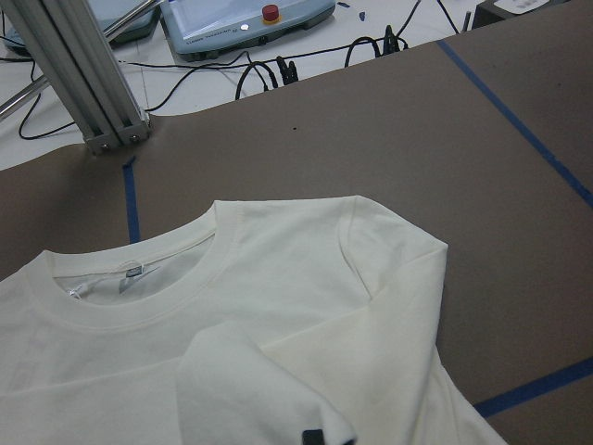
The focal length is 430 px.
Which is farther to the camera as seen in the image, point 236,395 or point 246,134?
point 246,134

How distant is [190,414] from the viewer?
9.43 inches

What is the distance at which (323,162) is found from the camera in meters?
0.443

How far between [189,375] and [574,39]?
57.0cm

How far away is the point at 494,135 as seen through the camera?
43.8 centimetres

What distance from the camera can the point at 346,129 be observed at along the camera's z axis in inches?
18.41

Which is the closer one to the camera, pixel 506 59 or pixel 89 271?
pixel 89 271

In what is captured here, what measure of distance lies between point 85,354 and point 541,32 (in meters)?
0.611

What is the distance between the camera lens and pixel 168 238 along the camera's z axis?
0.407 metres

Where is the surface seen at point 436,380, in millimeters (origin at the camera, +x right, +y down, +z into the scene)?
(98, 109, 303)

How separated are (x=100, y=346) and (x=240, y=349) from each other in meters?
0.170

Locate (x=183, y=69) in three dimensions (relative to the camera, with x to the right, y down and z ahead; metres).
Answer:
(-0.198, -0.273, 0.755)

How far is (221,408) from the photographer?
0.226 m

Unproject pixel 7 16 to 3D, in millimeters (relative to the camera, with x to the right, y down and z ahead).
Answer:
(-241, -174, 356)

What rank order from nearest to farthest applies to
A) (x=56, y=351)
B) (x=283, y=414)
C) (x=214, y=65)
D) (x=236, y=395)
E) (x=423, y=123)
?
(x=283, y=414), (x=236, y=395), (x=56, y=351), (x=423, y=123), (x=214, y=65)

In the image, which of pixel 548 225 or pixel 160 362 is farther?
pixel 548 225

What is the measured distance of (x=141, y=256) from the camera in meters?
0.397

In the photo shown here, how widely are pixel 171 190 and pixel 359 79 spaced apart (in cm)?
25.7

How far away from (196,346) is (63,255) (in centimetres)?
23.1

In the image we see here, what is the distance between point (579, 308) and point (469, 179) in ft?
0.474

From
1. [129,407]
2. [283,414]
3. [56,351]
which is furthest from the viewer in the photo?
[56,351]

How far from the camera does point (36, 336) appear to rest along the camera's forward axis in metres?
0.360

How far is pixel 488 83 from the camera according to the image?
1.592 feet
